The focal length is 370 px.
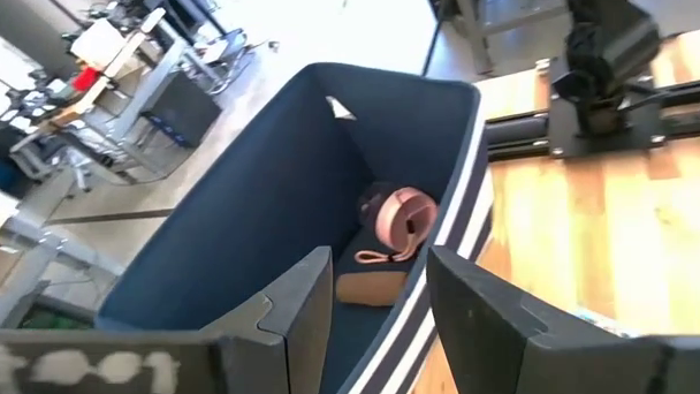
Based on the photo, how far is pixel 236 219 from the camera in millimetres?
464

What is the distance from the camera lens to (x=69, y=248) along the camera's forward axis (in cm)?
260.7

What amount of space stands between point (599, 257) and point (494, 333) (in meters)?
0.453

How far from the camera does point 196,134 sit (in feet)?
11.114

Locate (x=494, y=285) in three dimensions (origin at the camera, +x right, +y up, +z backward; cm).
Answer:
(3.1, -1.9, -7.9)

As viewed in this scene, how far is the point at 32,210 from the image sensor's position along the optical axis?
3.990m

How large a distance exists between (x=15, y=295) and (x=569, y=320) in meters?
3.148

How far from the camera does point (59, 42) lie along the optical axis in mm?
3359

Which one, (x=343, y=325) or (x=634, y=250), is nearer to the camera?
(x=634, y=250)

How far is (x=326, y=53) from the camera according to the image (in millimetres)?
3123

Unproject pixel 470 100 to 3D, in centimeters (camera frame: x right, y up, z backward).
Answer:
(11.0, 8.8, -34.3)

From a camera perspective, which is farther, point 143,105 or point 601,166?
point 143,105

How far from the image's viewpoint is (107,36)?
10.099ft

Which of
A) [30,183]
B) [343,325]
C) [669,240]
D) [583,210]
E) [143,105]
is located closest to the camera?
[669,240]

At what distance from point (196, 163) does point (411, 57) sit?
6.564ft

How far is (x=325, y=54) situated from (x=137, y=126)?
5.890ft

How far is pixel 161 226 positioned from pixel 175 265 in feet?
0.159

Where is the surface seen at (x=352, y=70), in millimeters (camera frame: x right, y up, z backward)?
(3, 138, -409)

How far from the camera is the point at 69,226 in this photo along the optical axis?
3.900 m

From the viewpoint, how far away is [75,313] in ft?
7.395

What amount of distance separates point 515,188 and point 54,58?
4203 millimetres

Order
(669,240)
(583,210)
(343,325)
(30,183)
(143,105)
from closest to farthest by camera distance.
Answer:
(669,240)
(583,210)
(343,325)
(143,105)
(30,183)

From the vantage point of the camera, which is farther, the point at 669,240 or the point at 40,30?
the point at 40,30
